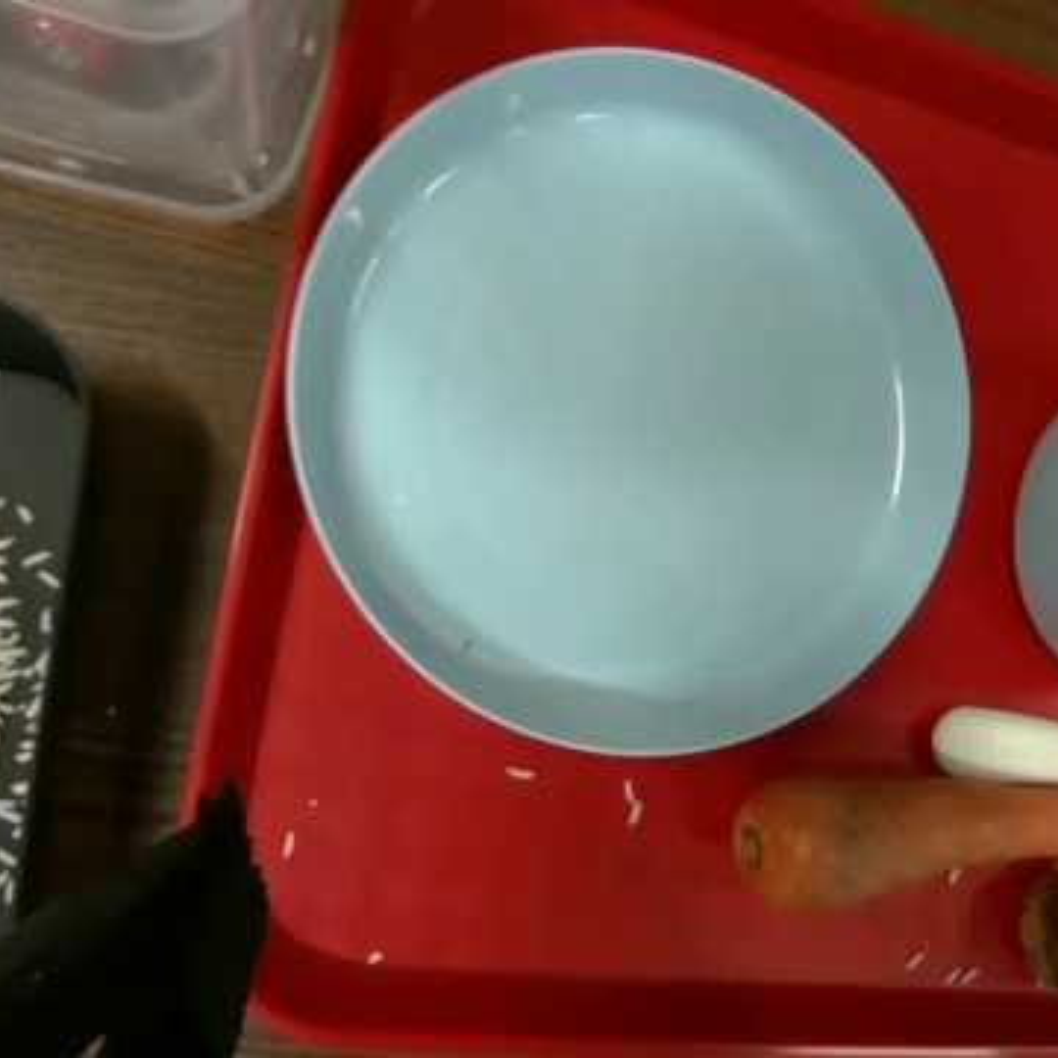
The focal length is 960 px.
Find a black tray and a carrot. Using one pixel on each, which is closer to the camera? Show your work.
Black tray: at (24, 412), depth ≈ 22.4 cm
Carrot: at (909, 833), depth ≈ 25.8 cm
Compare the depths: 22.4 < 25.8
Answer: black tray
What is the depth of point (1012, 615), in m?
0.305
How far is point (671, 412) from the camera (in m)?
0.271
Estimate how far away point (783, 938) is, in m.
0.279
